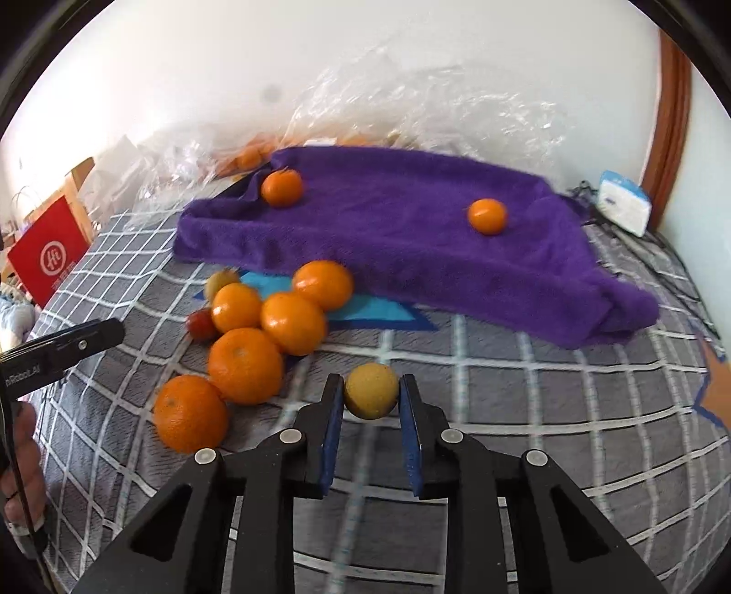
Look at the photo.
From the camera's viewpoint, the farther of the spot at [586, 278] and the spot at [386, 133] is the spot at [386, 133].
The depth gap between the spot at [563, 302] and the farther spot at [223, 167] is 18.2 cm.
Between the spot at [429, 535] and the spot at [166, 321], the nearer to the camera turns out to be the spot at [429, 535].
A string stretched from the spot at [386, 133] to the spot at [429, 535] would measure 45.4 cm.
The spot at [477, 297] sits 16.1 cm from the camera.
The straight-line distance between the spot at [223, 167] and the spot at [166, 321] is 26.8 cm.
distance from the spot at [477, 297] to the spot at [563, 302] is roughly 5.5 cm
